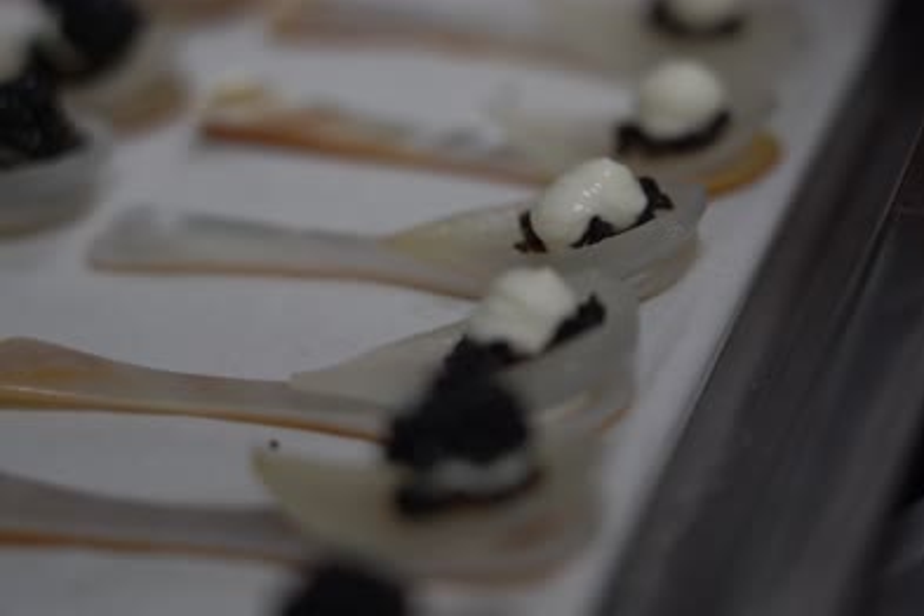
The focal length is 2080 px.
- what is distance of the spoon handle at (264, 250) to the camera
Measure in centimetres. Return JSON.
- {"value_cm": 40.0}
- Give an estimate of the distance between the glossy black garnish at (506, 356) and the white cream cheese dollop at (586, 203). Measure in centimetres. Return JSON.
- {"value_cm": 4.0}
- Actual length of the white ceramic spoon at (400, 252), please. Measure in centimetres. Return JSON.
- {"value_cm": 11.3}
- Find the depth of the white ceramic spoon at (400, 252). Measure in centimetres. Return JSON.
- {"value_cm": 39.2}
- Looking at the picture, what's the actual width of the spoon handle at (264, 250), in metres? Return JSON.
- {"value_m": 0.009}
